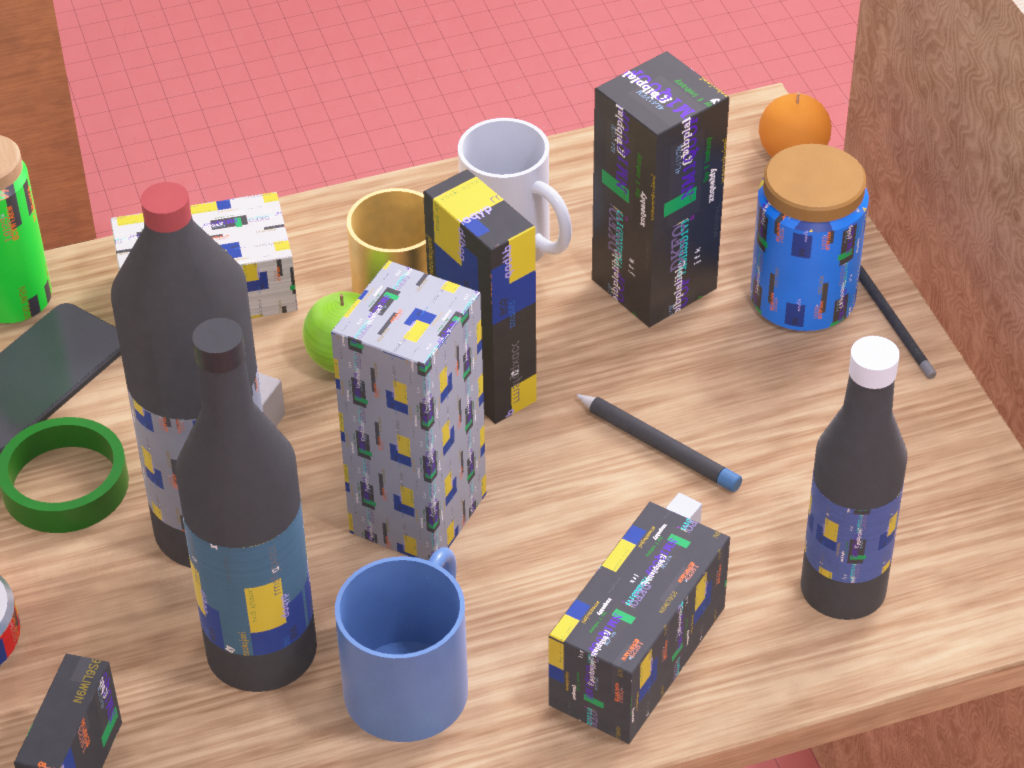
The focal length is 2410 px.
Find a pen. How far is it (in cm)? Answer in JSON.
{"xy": [896, 324], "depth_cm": 185.2}
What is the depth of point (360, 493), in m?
1.683
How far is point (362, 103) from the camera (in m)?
3.495
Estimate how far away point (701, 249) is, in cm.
184.6
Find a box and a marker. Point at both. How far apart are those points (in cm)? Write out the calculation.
Box: at (658, 187), depth ≈ 176.3 cm
Marker: at (663, 442), depth ≈ 176.3 cm
Difference in the image plane ≈ 18.7 cm
Depth difference = 176.3 - 176.3 = 0.0 cm
Straight-line distance = √(difference in the image plane² + depth difference²) = √(18.7² + 0.0²) = 18.7 cm
